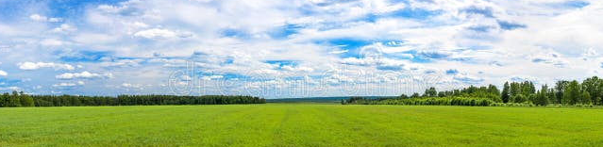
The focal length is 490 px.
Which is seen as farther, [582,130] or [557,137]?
[582,130]

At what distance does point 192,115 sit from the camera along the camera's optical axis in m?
66.5

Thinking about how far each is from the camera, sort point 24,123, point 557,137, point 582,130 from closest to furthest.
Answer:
point 557,137 → point 582,130 → point 24,123

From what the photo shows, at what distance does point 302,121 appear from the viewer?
162 ft

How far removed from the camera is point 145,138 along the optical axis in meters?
28.8

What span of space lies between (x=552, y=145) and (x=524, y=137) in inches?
222

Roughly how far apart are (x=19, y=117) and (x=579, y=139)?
206 ft

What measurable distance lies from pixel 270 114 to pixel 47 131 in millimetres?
37249

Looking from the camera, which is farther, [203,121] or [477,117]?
[477,117]

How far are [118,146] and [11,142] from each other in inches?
291

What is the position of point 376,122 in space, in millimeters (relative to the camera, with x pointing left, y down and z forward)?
(-7037, 4672, 45648)

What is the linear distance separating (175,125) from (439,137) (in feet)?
74.2

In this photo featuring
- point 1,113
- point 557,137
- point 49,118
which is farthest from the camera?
point 1,113

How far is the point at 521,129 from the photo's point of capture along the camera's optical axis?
36724mm

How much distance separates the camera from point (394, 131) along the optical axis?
34431mm

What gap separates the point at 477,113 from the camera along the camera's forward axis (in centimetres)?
7512

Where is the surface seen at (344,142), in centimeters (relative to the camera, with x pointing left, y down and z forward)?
(-236, 376, 2628)

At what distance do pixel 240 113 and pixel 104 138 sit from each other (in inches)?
1776

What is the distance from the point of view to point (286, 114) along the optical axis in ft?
229

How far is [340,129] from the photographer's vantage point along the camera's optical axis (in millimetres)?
36384

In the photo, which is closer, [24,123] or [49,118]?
[24,123]

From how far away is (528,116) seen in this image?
204 ft

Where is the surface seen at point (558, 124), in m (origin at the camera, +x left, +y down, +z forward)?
(-22.95, 4.60, 42.94)
